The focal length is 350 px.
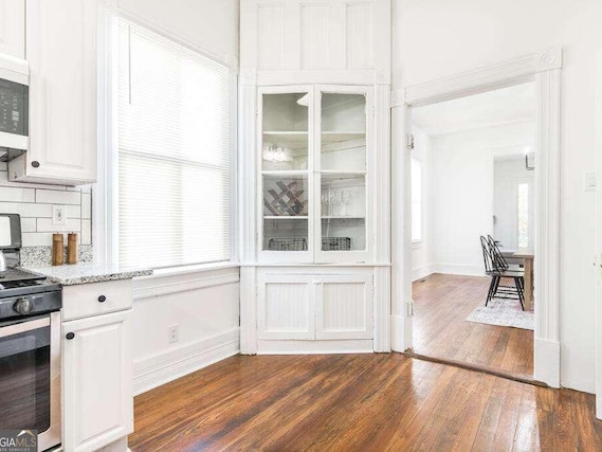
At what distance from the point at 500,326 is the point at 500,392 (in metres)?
1.77

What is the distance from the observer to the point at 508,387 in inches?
97.6

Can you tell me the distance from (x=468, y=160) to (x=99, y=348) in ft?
25.8

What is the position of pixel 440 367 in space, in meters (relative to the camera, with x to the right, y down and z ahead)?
(1.15, 1.17, 2.86)

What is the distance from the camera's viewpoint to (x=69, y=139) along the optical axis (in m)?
1.93

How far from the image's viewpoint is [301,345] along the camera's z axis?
3.20m

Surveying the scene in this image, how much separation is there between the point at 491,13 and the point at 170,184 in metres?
2.89

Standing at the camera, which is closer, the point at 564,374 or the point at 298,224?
the point at 564,374

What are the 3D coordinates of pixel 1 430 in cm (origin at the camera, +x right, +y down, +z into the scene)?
(-117, 80, 140)

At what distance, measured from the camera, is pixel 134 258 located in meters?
2.57

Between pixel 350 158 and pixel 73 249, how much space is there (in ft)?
7.65

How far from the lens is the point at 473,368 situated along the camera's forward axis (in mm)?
2802

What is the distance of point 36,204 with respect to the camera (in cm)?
209

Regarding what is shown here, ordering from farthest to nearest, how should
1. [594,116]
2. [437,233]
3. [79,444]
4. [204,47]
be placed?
[437,233] → [204,47] → [594,116] → [79,444]

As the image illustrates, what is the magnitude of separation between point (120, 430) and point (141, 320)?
2.92 ft

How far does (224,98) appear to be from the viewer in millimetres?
3204

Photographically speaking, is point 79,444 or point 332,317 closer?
point 79,444

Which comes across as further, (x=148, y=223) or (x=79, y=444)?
(x=148, y=223)

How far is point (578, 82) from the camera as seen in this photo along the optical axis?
2.38 metres

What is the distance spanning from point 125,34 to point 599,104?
3121mm

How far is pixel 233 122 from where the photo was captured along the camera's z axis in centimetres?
326

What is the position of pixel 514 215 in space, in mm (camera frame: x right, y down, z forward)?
(5135, -254, 8297)

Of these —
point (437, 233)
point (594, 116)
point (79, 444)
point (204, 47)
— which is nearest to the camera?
point (79, 444)
